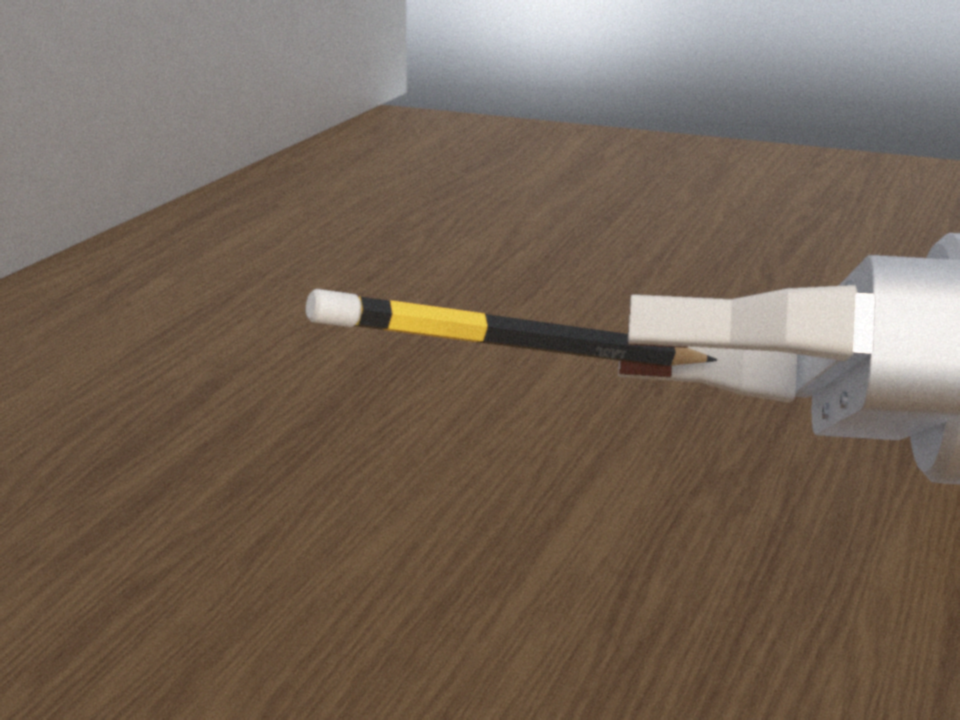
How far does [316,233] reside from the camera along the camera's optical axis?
401.6 cm

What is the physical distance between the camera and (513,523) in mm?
2656

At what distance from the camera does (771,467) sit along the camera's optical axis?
2859 mm

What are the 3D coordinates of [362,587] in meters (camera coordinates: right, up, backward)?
(-0.162, -0.314, -2.463)

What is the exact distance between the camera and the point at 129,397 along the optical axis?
3094 mm

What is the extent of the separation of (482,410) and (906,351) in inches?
102.57

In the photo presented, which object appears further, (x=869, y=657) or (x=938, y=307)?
(x=869, y=657)

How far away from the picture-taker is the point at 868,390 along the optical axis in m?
0.464

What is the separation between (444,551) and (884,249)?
1.769 meters

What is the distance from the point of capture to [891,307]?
46.3 centimetres

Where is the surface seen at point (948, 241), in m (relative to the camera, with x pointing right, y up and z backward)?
(0.133, 0.034, -0.506)

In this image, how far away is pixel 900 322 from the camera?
46.2 cm

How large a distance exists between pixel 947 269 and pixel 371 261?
11.114 ft

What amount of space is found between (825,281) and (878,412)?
10.952 feet

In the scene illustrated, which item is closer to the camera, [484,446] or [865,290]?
[865,290]

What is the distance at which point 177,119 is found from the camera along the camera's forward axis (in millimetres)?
4219

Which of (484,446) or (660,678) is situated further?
(484,446)
